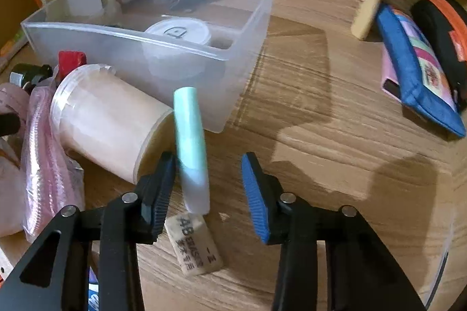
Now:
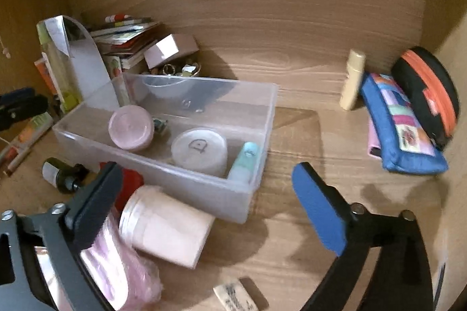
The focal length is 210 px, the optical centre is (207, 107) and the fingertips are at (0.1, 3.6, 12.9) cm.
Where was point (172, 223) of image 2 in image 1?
[111, 109]
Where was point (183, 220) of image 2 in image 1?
[125, 106]
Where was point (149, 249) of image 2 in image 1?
[79, 146]
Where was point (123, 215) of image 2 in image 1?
[54, 97]
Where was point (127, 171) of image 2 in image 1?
[69, 52]
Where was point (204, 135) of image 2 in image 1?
[186, 23]
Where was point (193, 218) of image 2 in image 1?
[139, 104]
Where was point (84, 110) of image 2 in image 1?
[62, 5]
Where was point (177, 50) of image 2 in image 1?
out of view
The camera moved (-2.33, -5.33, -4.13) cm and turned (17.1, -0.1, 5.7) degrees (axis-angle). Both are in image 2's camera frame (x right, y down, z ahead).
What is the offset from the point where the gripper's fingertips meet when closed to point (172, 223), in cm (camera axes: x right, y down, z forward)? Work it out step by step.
In image 1: (111, 109)
Lens distortion: noticeable, but triangulation still works here
With the camera's turn undone = (111, 109) rotated by (-17.1, 0.1, -5.7) degrees = (110, 184)
Disparity in x = 110 − 172 = -62 px
Pixels from centre = 110 − 207 = -97 px
Depth = (focal length × move right − pixels from centre × move ahead) / disparity = (210 × (-2.33) − (-97) × (-4.13)) / (-62) = (-489.3 − 400.61) / (-62) = -889.91 / (-62) = 14.4 cm
Right of the camera ≈ -2.7 cm
Down from the camera ≈ 9.1 cm
Offset = (right, down, depth) − fingertips = (-2.7, 9.1, 14.4) − (0.1, 3.6, 12.9) = (-2.8, 5.5, 1.5) cm
If I closed now, would that point be between the fingertips? no
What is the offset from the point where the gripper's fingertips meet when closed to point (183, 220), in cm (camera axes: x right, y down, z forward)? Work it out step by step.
In image 1: (125, 106)
Lens distortion: noticeable, but triangulation still works here
With the camera's turn undone = (125, 106) rotated by (-17.1, 0.1, -5.7) degrees = (125, 179)
Disparity in x = 125 − 183 = -58 px
Pixels from centre = 125 − 207 = -82 px
Depth = (focal length × move right − pixels from centre × move ahead) / disparity = (210 × (-2.33) − (-82) × (-4.13)) / (-58) = (-489.3 − 338.66) / (-58) = -827.96 / (-58) = 14.3 cm
Right of the camera ≈ -1.8 cm
Down from the camera ≈ 8.7 cm
Offset = (right, down, depth) − fingertips = (-1.8, 8.7, 14.3) − (0.1, 3.6, 12.9) = (-1.9, 5.1, 1.4) cm
If I closed now, would that point be between the fingertips? no
